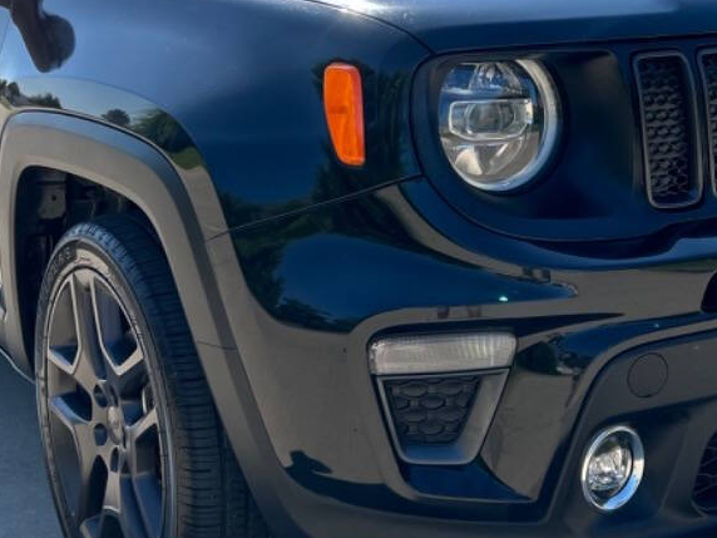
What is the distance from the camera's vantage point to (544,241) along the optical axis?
2.12 metres

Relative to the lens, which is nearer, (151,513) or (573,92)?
(573,92)

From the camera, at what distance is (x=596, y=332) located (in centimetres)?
210

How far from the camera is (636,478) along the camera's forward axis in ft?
7.33

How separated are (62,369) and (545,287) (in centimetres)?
125

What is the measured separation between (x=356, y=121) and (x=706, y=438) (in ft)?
2.50

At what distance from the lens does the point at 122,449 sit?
2.73m

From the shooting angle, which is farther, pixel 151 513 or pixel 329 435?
pixel 151 513

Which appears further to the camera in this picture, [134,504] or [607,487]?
[134,504]

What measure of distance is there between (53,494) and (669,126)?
159 centimetres

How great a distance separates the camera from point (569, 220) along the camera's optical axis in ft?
7.09

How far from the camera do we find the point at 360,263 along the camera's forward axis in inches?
83.6

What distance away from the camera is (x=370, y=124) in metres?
2.13

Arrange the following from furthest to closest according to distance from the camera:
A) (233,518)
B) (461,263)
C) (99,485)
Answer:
(99,485)
(233,518)
(461,263)

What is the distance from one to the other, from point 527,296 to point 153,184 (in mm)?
740

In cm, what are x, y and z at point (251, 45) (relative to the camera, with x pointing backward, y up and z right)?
(-229, 38, -18)

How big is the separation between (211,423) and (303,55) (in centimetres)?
67

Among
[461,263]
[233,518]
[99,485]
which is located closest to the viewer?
[461,263]

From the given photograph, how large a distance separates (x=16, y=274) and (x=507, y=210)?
1426mm

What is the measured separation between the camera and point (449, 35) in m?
2.14

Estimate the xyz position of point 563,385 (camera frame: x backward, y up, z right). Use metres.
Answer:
(-2.10, -0.18, 0.31)

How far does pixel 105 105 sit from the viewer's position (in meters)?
2.59

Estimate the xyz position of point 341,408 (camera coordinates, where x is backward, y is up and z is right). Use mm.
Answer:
(-2174, -216, -25)
